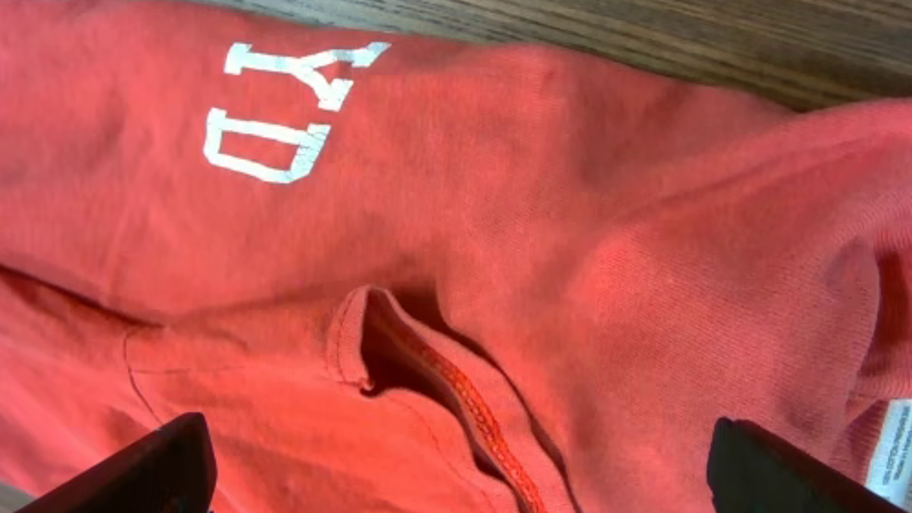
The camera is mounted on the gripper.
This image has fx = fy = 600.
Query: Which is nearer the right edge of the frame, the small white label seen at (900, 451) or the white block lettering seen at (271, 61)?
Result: the small white label
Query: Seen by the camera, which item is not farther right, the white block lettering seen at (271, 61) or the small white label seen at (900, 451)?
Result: the white block lettering
